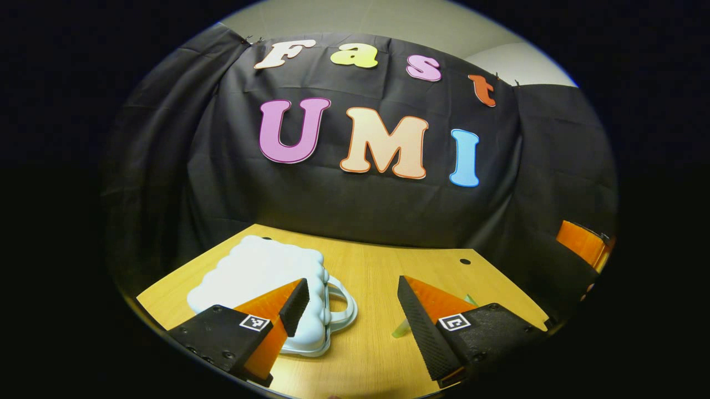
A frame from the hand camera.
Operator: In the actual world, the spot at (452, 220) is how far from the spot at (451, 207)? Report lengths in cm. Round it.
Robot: 7 cm.
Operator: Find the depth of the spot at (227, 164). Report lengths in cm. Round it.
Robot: 63 cm.
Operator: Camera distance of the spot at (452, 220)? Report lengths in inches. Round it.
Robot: 29 in.
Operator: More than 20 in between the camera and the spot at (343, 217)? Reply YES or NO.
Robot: YES.
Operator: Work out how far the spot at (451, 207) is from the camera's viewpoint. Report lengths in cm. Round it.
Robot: 73 cm.
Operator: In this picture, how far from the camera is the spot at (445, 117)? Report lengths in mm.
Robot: 661 mm.
